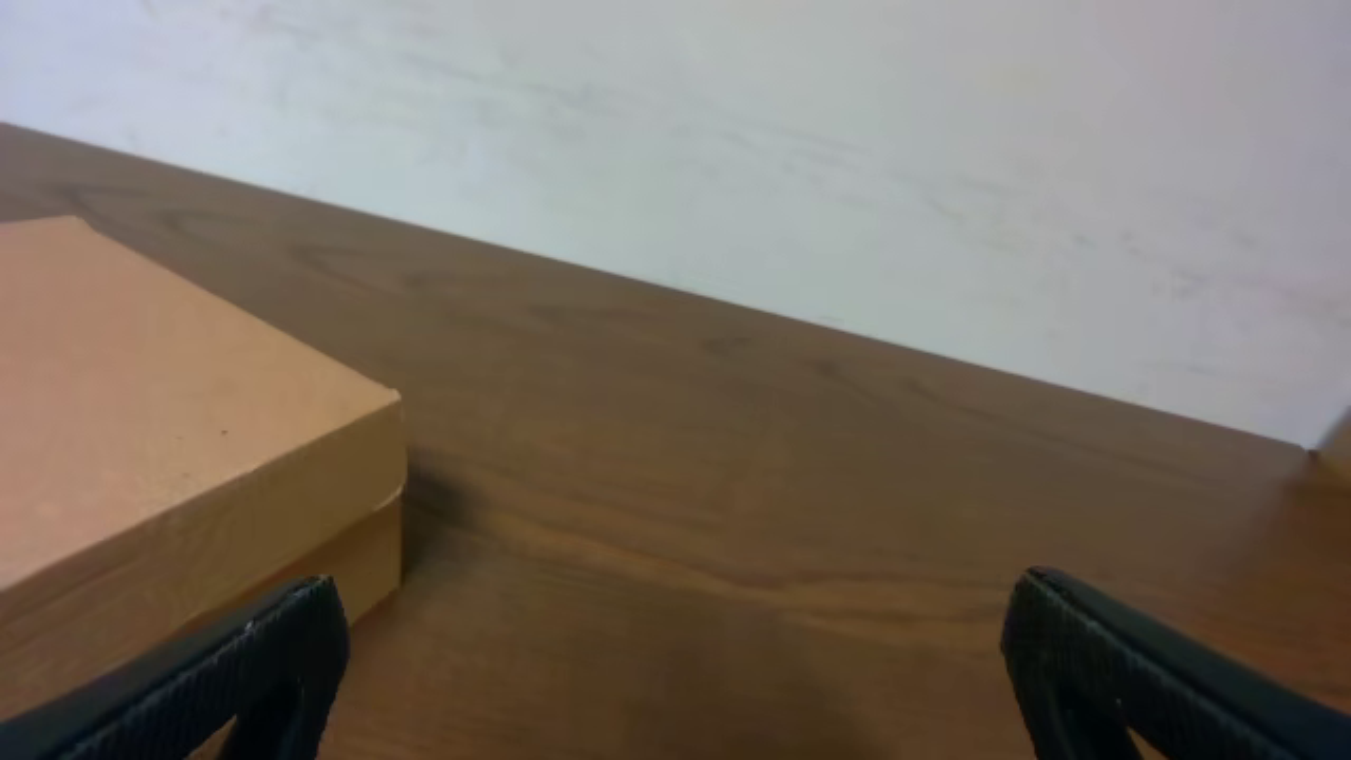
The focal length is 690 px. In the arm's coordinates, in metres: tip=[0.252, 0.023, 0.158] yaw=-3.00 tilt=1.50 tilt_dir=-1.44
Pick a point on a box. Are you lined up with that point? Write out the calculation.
Box: pixel (203, 463)
Where the gripper would land if lowered vertically: below the image
Error right in the image ≈ -0.122 m
Error up in the image ≈ 0.087 m
Image right, in the arm's axes = (cos(yaw), sin(yaw)) = (cos(-3.00), sin(-3.00)) = (-0.990, -0.141)
Image up, in the arm's axes = (-sin(yaw), cos(yaw)) = (0.141, -0.990)
Move = error right × image right + error up × image up = -0.122 × (-0.990, -0.141) + 0.087 × (0.141, -0.990) = (0.133, -0.069) m
Goal = tip + move = (0.252, 0.023) + (0.133, -0.069) = (0.385, -0.046) m
Length of the move = √(0.133² + (-0.069)²) = 0.150 m
Lined up (within 0.02 m)? 0.150 ≥ 0.02, so no
